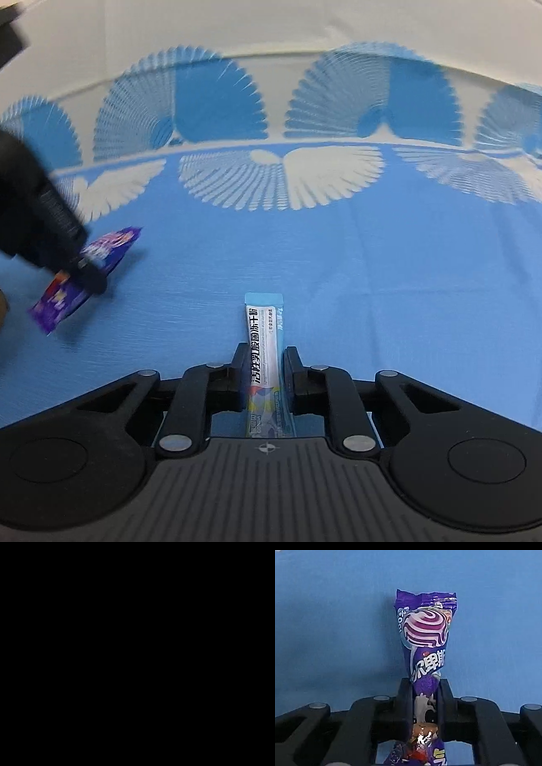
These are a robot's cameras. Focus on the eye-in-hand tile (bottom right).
Q: Out of the point at <407, 728> and the point at <285, 747>, which is closer in? Tell me briefly.
A: The point at <285, 747> is closer to the camera.
Q: What's the z-distance of the lollipop located at <427, 627> from the camera? Tell me briefly.
A: Somewhere near 0.157 metres.
Q: Say the depth of the point at <389, 639>. Tell me briefly.
A: I'd estimate 0.206 metres.
Q: Camera distance of the point at <417, 747>? Tell me briefly.
A: The camera is 0.137 metres from the point at <417, 747>.
Q: How far from the point at <500, 720> is the lollipop located at <427, 627>? Tell me briefly.
A: It's about 0.080 metres.
Q: Need depth of the point at <332, 595> from the camera. Tell me briefly.
A: I'd say 0.214 metres.
